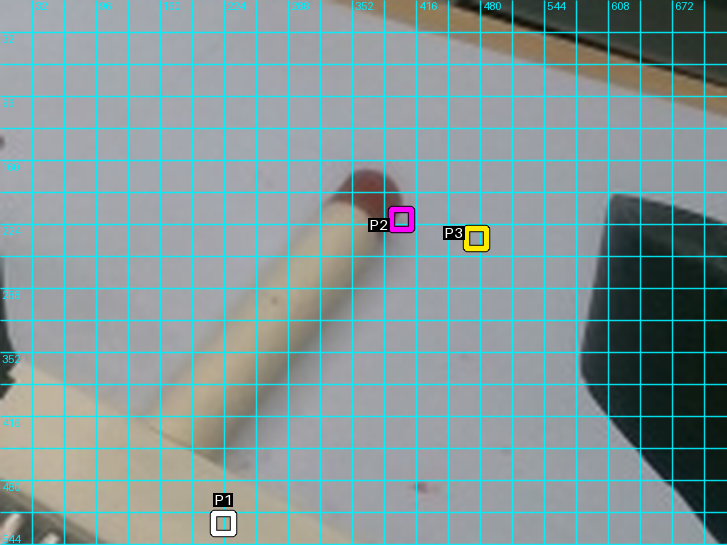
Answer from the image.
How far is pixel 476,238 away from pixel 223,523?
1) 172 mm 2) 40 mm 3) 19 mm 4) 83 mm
1
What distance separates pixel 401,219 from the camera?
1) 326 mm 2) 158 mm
1
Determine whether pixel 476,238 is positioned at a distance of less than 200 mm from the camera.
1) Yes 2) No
2
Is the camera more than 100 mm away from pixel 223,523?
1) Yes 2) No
1
